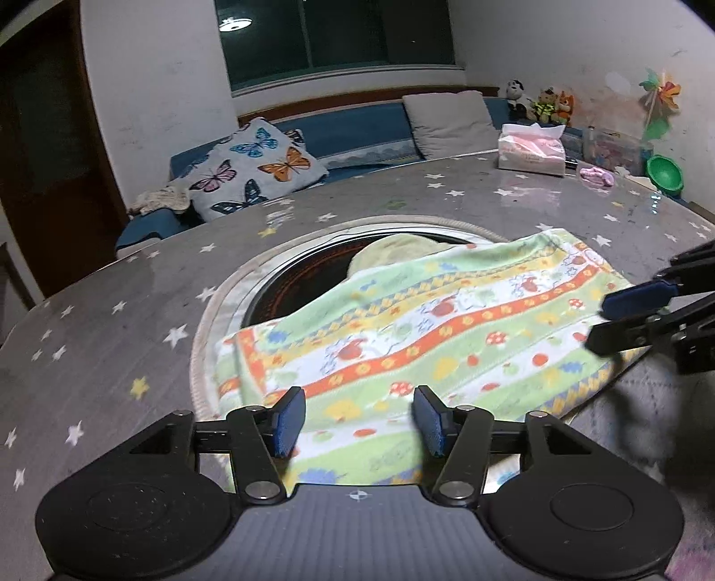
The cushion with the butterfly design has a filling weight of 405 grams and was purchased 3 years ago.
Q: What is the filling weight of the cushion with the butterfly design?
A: The filling weight of the cushion is 405 grams.
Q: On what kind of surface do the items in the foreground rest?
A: A dark tabletop with star decorations
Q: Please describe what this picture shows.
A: A robot gripper is positioned over a colorful striped cloth on a dark, star-patterned table, with another gripper at the right and a blue couch with pillows in the background.
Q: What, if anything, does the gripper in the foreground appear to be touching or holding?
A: Apparently the patterned cloth
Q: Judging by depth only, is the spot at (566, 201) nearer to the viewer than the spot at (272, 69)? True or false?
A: true
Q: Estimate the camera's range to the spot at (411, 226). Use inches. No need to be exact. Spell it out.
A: fourteen inches
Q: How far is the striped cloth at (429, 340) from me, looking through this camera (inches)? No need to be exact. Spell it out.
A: eight inches
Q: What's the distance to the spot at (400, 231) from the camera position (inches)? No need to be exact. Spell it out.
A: fourteen inches
